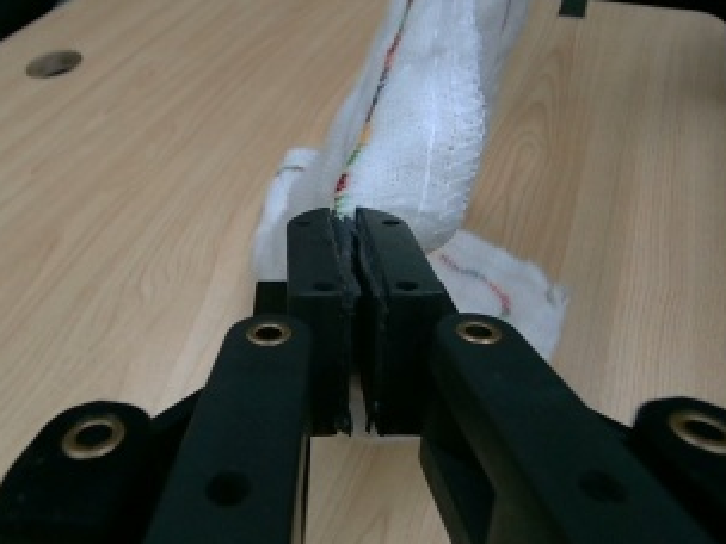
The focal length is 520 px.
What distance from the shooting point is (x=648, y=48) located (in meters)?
0.43

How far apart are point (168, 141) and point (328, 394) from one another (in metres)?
0.32

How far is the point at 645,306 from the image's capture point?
0.27 m

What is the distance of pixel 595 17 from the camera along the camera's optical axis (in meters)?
0.47

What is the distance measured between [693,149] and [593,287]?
0.15 metres

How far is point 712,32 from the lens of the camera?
0.45 m

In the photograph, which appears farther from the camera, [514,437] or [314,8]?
[314,8]

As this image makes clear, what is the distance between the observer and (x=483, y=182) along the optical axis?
0.33 m

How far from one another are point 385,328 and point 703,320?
0.24 meters

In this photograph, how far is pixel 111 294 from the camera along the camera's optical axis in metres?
0.27

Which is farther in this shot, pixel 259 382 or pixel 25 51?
pixel 25 51

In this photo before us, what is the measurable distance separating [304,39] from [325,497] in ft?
1.26

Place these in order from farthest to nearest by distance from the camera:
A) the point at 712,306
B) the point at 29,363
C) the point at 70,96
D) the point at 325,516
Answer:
1. the point at 70,96
2. the point at 712,306
3. the point at 29,363
4. the point at 325,516

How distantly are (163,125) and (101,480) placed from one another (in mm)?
361

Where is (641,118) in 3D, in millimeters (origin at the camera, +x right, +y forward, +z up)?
(188, 371, 105)

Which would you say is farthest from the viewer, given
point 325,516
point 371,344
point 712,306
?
point 712,306

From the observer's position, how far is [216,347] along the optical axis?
0.809 feet

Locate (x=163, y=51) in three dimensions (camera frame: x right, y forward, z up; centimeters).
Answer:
(-17.5, 43.7, 19.5)

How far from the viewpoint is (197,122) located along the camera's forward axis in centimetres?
36.7

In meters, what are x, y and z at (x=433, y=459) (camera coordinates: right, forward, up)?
(0.010, 0.080, -0.029)

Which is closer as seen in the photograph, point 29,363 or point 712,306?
point 29,363

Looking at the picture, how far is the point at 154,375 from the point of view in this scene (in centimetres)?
23.5

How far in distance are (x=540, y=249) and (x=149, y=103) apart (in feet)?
0.98
